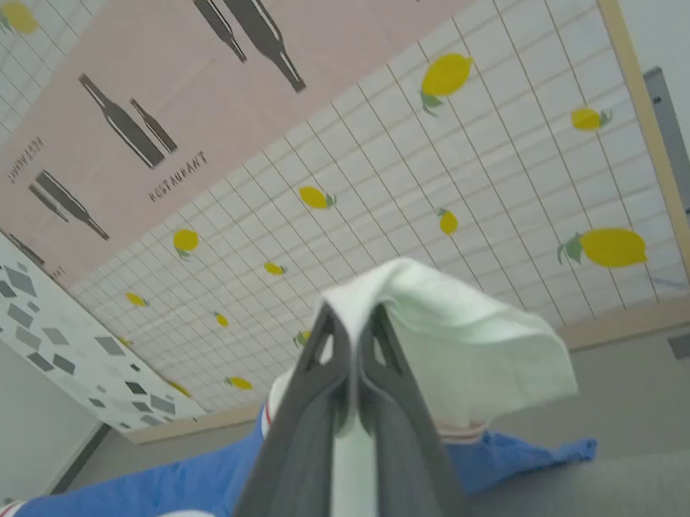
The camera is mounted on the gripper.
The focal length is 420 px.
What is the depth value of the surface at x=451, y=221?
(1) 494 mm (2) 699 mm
2
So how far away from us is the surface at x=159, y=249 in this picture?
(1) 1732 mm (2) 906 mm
2
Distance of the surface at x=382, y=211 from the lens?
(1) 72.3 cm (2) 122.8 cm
1
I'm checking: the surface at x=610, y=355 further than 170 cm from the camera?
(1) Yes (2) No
2
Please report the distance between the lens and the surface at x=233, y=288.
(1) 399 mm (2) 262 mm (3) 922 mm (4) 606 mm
3
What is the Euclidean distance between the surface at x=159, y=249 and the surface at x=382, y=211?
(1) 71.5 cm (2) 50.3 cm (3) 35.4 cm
2
